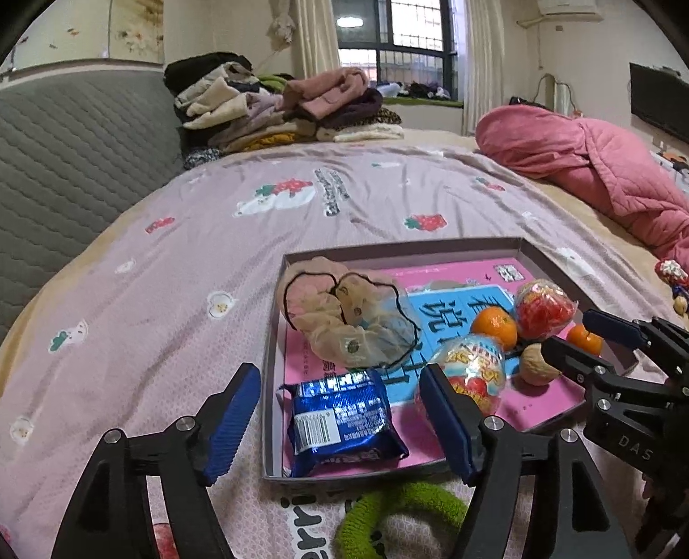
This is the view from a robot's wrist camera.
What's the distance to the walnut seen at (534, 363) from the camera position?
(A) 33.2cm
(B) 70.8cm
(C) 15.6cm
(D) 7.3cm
C
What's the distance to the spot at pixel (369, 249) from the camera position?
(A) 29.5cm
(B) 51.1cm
A
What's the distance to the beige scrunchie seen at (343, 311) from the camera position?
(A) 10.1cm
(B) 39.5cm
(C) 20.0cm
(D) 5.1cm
C
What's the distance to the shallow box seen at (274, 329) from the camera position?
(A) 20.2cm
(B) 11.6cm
A
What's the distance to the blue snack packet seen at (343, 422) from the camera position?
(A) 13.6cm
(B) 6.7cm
A
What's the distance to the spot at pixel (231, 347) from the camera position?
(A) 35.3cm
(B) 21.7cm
B
